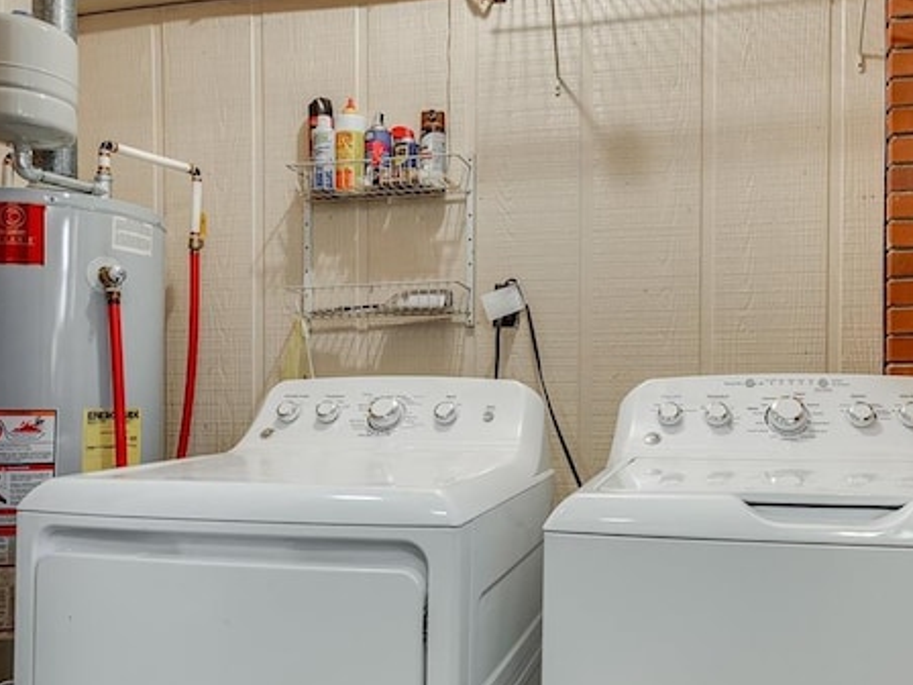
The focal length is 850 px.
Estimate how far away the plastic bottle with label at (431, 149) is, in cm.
212.3
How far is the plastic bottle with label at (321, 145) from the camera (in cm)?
218.0
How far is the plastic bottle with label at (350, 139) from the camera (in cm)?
217.2
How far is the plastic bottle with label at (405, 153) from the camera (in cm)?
212.5
